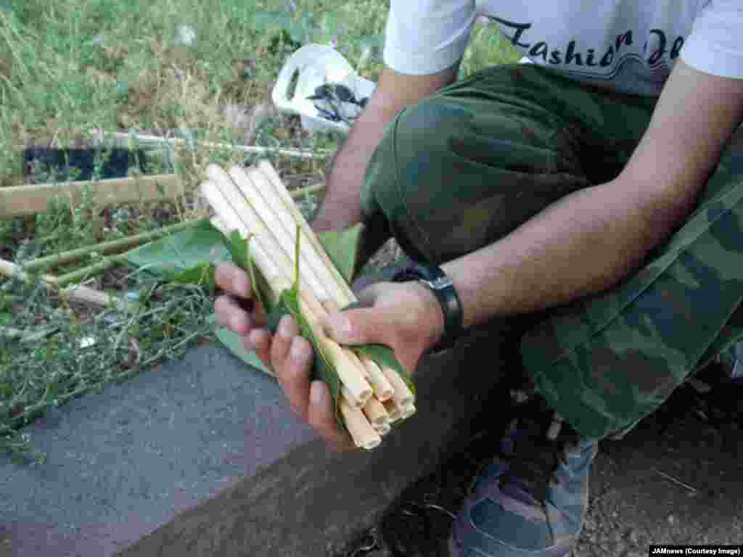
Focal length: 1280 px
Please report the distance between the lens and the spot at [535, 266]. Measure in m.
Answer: 0.921 m.
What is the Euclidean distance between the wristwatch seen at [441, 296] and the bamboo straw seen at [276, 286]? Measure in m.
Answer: 0.114 m.
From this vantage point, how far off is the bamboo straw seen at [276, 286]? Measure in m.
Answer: 0.869 m.
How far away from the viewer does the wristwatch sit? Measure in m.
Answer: 0.881 m.
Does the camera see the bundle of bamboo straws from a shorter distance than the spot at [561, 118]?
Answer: Yep.
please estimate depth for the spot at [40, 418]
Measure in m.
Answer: 0.942 m.
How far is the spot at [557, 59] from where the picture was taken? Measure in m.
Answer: 1.055 m.
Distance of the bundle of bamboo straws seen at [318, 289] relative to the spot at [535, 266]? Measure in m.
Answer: 0.162 m.
